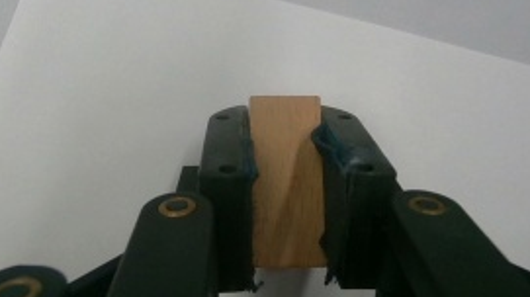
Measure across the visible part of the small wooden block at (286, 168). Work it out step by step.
Physical span ~ 4.0 cm
Edges: (285, 95), (289, 265)
Span in the image = sqrt((289 - 285)**2 + (265 - 95)**2) = 170 px
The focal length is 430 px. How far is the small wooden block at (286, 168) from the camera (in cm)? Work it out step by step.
Depth = focal length * physical span / span in the image = 430 * 4.0 / 170 = 10.1 cm
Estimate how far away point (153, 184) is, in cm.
10.8
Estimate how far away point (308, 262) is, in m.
0.098
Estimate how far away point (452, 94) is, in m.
0.115
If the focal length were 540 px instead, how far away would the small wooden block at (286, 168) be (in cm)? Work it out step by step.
Depth = focal length * physical span / span in the image = 540 * 4.0 / 170 = 12.7 cm
